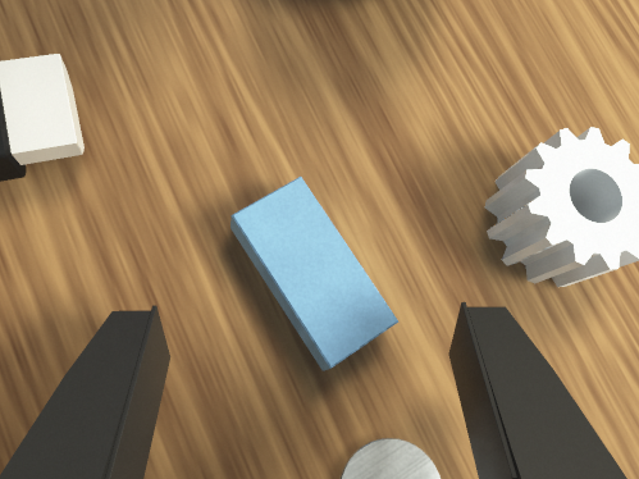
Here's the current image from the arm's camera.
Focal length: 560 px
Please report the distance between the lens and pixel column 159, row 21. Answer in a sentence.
Along the camera's viewing axis, pixel column 159, row 21 is 15.4 cm out.

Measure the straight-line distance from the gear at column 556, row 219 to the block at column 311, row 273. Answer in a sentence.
The actual distance between the gear at column 556, row 219 and the block at column 311, row 273 is close to 5.9 cm.

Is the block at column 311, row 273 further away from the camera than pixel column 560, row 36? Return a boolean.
False

